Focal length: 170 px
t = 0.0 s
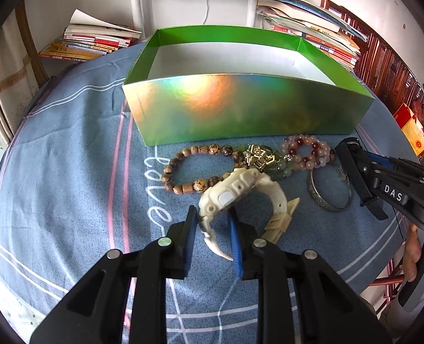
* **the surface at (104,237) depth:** 11 cm
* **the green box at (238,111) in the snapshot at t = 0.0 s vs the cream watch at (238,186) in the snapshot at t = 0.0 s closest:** The cream watch
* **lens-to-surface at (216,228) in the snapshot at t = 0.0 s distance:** 12 cm
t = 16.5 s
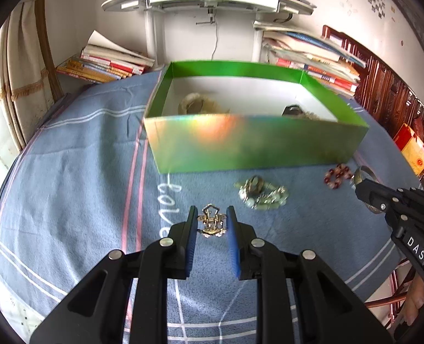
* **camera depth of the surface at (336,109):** 21 cm
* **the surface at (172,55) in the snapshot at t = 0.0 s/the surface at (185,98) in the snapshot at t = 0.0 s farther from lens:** The surface at (172,55) in the snapshot at t = 0.0 s
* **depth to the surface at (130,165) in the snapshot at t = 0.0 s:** 15 cm
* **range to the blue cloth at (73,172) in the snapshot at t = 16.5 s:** 18 cm
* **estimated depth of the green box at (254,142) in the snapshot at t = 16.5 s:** 16 cm
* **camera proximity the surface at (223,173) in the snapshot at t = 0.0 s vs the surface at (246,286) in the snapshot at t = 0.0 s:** The surface at (246,286) in the snapshot at t = 0.0 s
